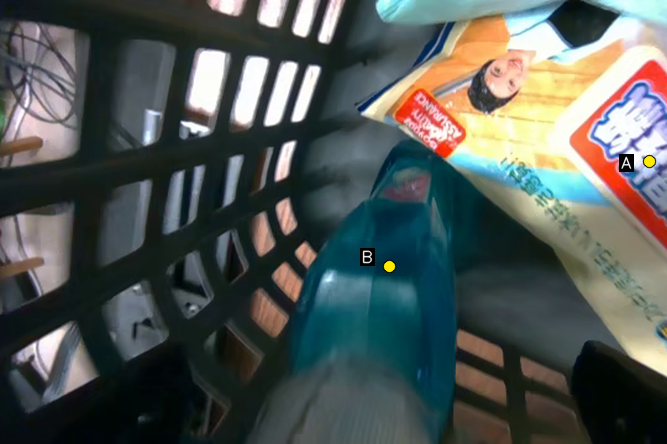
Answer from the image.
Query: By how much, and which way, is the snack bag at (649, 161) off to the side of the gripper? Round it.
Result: Right 4 in.
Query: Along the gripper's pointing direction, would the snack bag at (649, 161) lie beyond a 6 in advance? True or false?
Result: False.
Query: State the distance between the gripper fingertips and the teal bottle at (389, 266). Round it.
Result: 1 in.
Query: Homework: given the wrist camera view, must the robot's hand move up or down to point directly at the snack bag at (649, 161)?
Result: Up.
